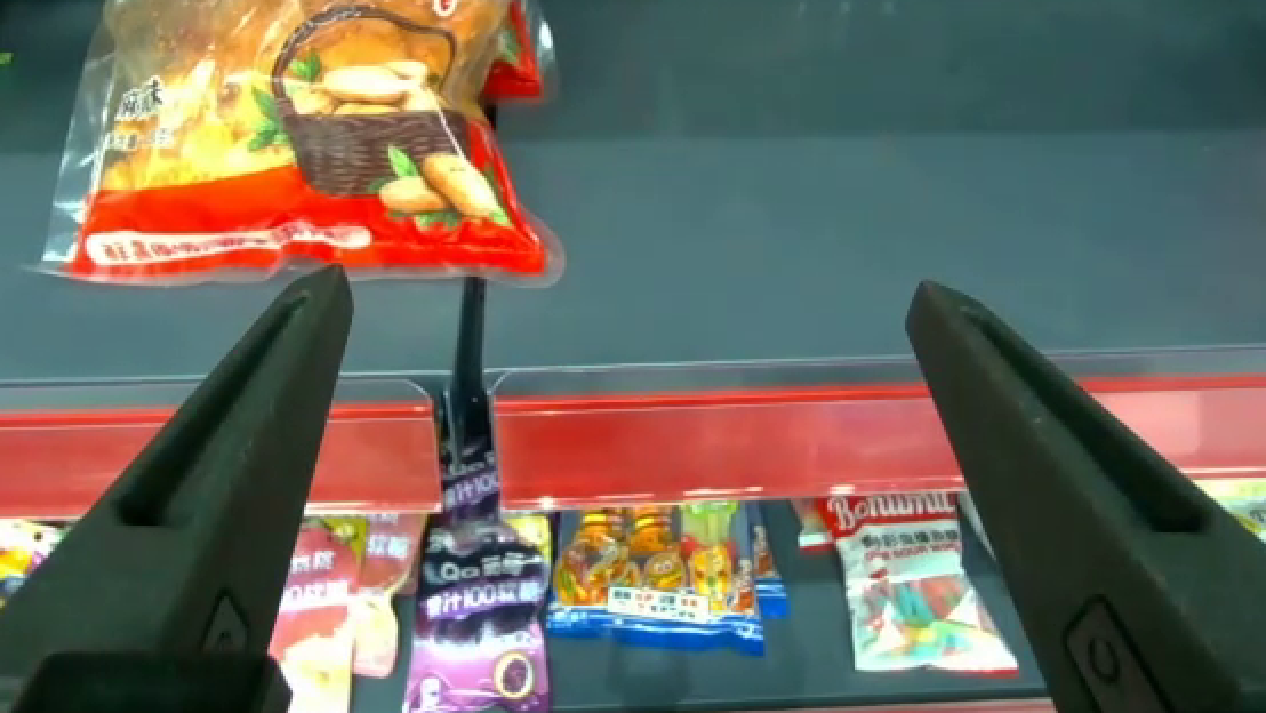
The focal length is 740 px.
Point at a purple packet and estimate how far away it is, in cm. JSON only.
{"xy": [476, 668], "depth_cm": 56.6}
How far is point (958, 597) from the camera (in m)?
0.577
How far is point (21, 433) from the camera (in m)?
0.237
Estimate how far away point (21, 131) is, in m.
0.348
